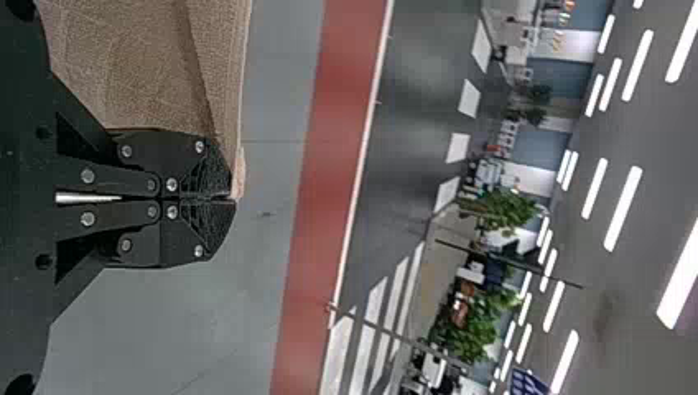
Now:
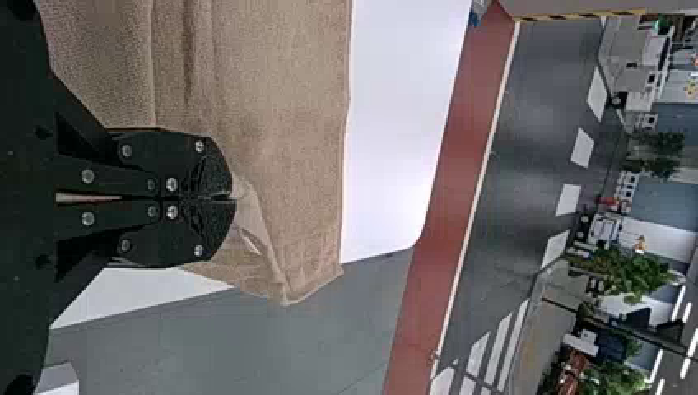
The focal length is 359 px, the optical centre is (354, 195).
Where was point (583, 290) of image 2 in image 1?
[472, 228]
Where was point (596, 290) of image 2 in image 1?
[484, 227]
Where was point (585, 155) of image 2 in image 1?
[472, 106]
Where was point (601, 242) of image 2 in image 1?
[486, 185]
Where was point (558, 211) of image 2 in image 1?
[449, 158]
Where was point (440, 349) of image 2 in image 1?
[336, 300]
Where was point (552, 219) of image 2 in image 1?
[443, 166]
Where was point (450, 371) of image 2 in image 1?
[348, 319]
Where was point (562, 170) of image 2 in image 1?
[451, 120]
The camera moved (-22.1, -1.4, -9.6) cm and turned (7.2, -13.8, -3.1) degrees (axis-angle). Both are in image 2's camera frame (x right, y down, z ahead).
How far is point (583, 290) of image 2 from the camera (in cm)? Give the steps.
In image 1: (472, 228)
Lens distortion: small
With the camera's turn undone = (472, 228) rotated by (-7.2, 13.8, 3.1) degrees = (579, 291)
Shift in x = 579 - 583 = -4 px, too small to triangulate
Estimated depth: about 858.5 cm
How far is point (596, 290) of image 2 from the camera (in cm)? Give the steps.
In image 1: (484, 227)
Lens distortion: small
With the camera's turn undone = (484, 227) rotated by (-7.2, 13.8, 3.1) degrees = (594, 292)
Shift in x = 594 - 596 = -2 px, too small to triangulate
Estimated depth: about 838.6 cm
